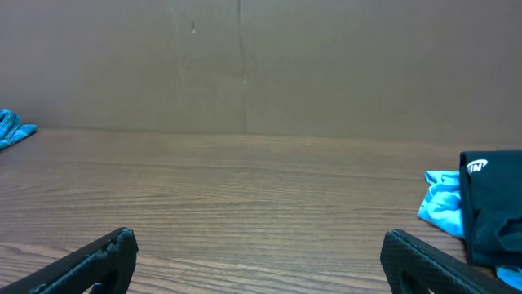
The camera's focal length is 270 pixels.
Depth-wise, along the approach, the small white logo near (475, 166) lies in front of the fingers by 23.5 cm.
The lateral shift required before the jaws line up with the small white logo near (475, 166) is 28.6 cm right.
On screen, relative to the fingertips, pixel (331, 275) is lower.
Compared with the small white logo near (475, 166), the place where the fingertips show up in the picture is lower.
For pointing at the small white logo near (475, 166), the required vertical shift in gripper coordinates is down.
